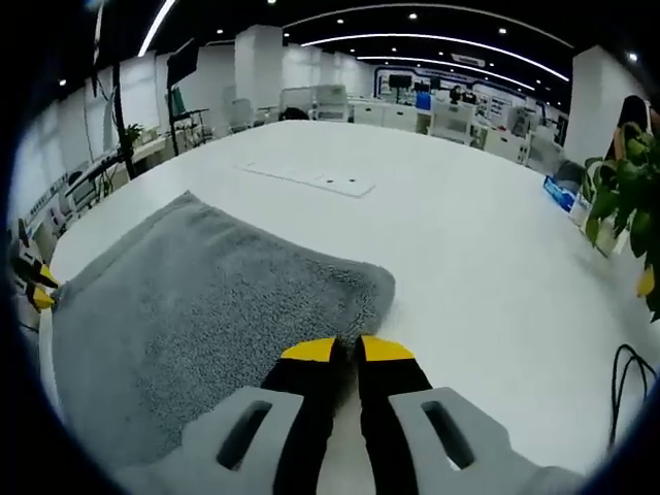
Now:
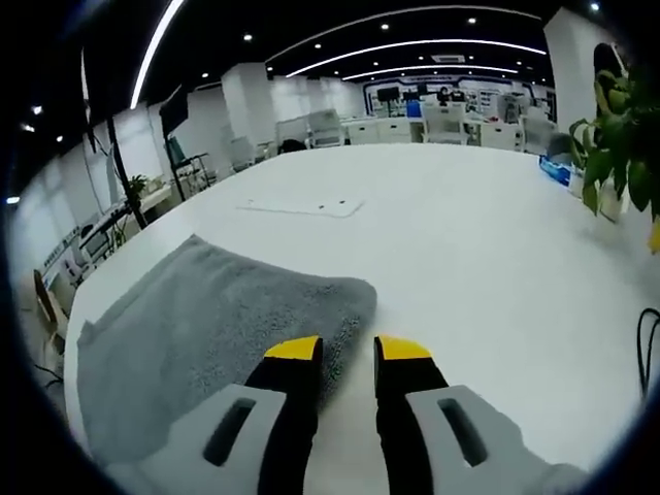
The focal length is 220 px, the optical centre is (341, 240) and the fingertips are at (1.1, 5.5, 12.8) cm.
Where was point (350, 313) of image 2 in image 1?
[368, 304]
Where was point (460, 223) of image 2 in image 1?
[470, 226]
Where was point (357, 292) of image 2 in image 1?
[374, 280]
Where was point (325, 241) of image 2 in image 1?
[336, 220]
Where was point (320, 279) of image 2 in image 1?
[333, 261]
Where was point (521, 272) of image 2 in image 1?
[520, 285]
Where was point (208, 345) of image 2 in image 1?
[202, 326]
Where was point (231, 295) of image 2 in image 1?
[229, 267]
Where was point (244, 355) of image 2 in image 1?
[248, 341]
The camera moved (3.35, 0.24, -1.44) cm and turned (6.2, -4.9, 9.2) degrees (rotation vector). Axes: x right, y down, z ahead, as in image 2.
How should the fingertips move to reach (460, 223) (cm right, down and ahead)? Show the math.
Same point in image 1: (470, 226)
Lens distortion: too large to triangulate
Depth by eye ≈ 24.1 cm
Right of the camera ≈ 14.6 cm
Down from the camera ≈ -2.1 cm
From the fingertips = (right, down, depth) - fingertips = (14.6, -2.1, 24.1) - (1.1, 5.5, 12.8) = (13.5, -7.6, 11.3) cm
Would closing now pinch that exact spot? no
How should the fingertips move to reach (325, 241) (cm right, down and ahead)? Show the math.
Same point in image 1: (336, 220)
Lens distortion: small
Corrected for the turn = (336, 220) rotated by (-6.2, 4.9, -9.2) degrees = (354, 243)
Parallax in x = 354 - 325 = 29 px
Pixels from centre = 354 - 341 = 13 px
Depth = (focal length · move right - pixels from centre · move ahead) / parallax = (220 · 3.35 - 13 · (-1.44)) / 29 = (737 - (-18.72)) / 29 = 755.72 / 29 = 26.1 cm
Right of the camera = (x - centre x) · depth / focal length = (325 - 341) · 26.1 / 220 = -1.9 cm
Down from the camera = (y - centre y) · depth / focal length = (241 - 240) · 26.1 / 220 = 0.1 cm
From the fingertips = (right, down, depth) - fingertips = (-1.9, 0.1, 26.1) - (1.1, 5.5, 12.8) = (-3.0, -5.4, 13.3) cm
Would closing now pinch that exact spot? no
